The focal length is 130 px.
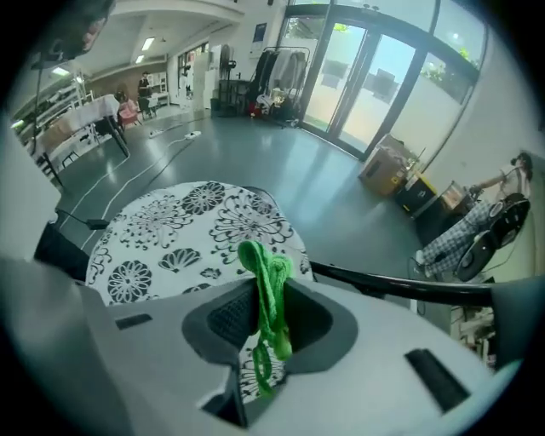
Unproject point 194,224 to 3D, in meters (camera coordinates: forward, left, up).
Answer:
(0.204, 0.136, -0.015)

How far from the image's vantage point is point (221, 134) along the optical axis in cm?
143.3

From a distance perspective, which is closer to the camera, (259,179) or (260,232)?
(260,232)

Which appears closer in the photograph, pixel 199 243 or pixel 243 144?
pixel 199 243

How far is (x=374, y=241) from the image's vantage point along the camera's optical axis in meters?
0.861

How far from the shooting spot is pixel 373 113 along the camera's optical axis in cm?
140.0

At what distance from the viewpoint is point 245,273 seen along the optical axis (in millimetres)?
176

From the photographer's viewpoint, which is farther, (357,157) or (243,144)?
(357,157)

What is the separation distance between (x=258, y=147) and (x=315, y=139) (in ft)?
4.387

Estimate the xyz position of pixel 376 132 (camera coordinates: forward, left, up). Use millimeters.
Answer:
(1533, -1720, 1372)

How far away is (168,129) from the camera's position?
4.534 ft

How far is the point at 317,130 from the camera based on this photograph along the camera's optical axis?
2130mm

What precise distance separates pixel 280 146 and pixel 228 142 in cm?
62.9

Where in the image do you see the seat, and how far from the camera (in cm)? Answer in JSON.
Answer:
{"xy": [170, 230], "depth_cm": 18.8}

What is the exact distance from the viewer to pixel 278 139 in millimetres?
1636

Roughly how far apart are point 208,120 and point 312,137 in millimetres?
1886

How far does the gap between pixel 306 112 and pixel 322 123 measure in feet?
1.250

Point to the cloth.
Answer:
[267,282]

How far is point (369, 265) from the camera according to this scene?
72.1cm
